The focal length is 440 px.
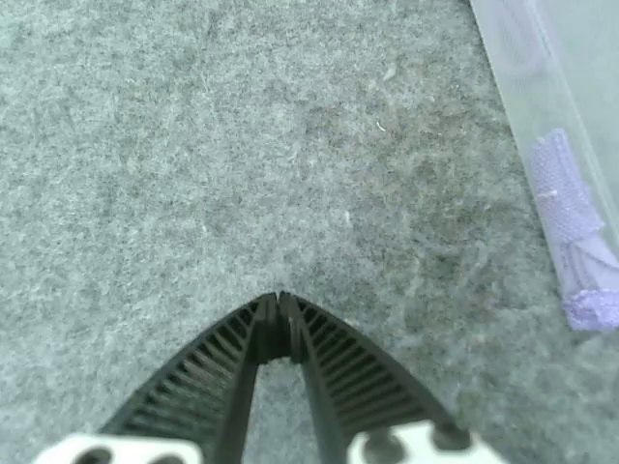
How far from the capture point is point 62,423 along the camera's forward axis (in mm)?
143

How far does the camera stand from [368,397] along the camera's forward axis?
0.087 meters

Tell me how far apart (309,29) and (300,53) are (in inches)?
0.42

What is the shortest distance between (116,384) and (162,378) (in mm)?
63

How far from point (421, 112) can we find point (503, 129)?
0.032 meters

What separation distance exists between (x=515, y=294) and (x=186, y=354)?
4.55 inches

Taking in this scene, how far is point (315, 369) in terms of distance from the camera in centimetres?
9.6

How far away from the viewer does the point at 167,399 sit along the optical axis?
88mm

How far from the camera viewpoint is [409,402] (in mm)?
85

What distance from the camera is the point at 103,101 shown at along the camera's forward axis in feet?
0.526

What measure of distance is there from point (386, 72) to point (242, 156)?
0.063 metres

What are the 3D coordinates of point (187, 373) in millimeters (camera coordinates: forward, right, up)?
(99, -26, -33)

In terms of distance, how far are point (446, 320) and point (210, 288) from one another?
82 millimetres

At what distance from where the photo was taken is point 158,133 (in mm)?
159

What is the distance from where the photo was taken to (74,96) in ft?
0.525

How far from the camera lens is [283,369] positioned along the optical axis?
14.9 cm

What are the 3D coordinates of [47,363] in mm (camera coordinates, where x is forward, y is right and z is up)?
(144, -83, -45)

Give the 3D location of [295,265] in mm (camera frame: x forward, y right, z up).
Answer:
(153, -2, -13)
